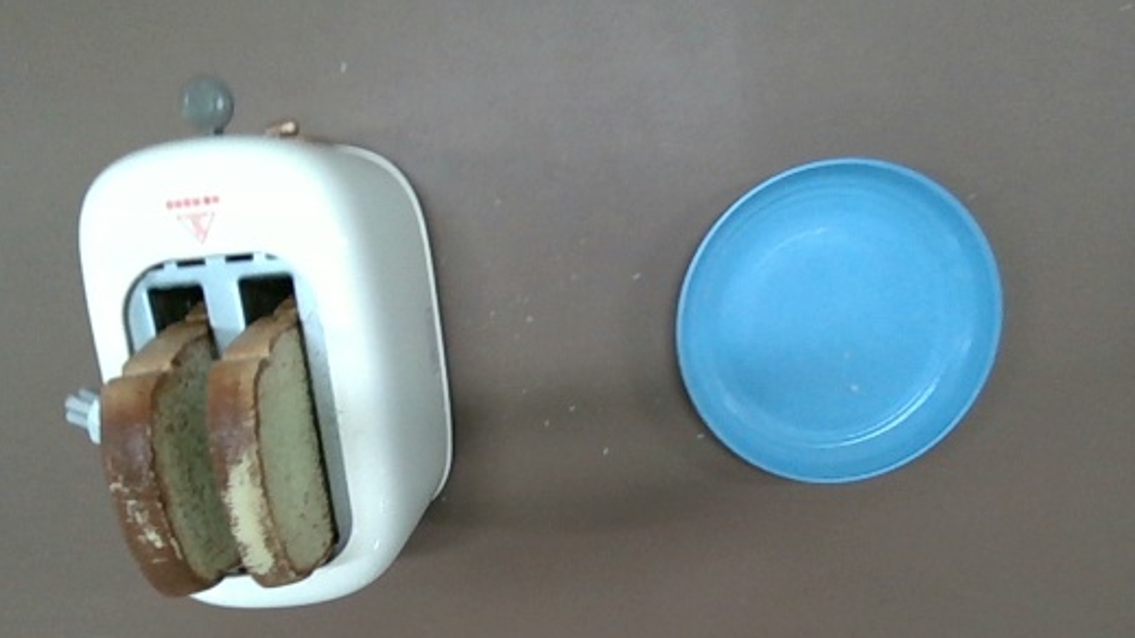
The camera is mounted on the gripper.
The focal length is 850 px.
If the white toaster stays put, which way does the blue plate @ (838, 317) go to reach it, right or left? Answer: left
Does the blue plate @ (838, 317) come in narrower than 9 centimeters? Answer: no
